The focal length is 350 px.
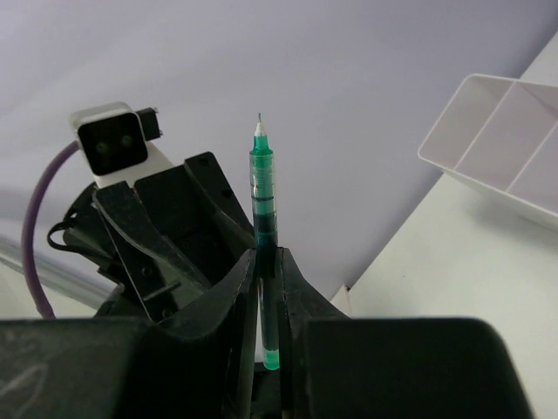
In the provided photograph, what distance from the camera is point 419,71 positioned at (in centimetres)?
52.8

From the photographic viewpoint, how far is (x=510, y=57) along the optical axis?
0.512 m

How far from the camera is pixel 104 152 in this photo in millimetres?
237

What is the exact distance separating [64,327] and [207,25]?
571 millimetres

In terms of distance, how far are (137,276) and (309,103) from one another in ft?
1.404

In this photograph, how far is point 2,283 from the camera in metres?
0.671

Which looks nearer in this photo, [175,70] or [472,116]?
[472,116]

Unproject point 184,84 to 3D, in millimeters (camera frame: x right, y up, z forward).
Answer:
(-154, 204, 549)

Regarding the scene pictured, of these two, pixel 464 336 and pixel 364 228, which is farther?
pixel 364 228

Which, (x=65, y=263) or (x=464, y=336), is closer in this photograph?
(x=464, y=336)

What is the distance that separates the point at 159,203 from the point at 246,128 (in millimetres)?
368

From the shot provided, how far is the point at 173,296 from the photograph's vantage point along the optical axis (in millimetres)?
204

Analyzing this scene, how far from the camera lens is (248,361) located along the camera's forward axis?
10.9 centimetres

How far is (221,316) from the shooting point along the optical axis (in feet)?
0.256

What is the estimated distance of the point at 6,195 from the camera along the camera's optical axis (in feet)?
2.074

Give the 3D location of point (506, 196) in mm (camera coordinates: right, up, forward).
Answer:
(185, 12, 279)

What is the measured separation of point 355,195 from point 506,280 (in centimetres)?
30.4

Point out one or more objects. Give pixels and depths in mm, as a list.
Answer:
- green pen (262, 200): 138 mm
- white compartment tray (510, 140): 315 mm
